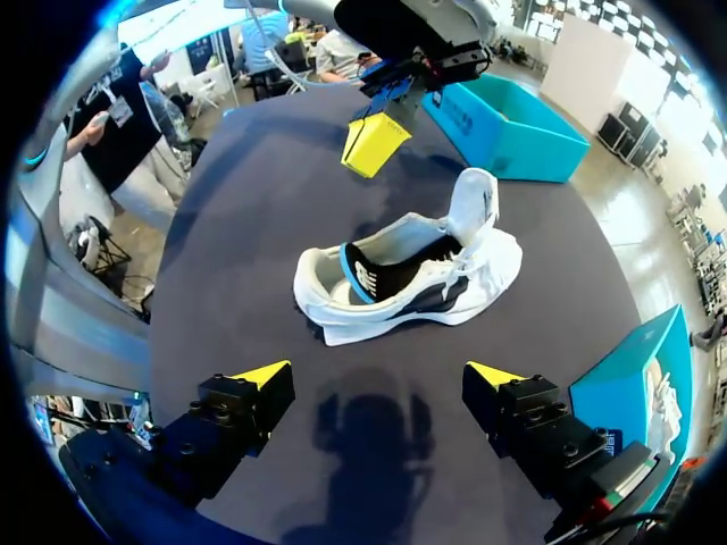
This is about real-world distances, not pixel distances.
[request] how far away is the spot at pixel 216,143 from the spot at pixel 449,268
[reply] I'd say 69.7 cm.
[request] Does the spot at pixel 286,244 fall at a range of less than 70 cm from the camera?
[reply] Yes.
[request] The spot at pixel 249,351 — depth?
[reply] Depth: 26.5 cm.
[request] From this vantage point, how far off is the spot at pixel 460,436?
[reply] Close to 22.9 cm.
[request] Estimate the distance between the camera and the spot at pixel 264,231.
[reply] Estimated at 34.4 cm.
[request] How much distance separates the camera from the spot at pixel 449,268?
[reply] That's 21.0 cm.
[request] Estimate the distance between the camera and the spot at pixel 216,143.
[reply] About 47.8 cm from the camera.
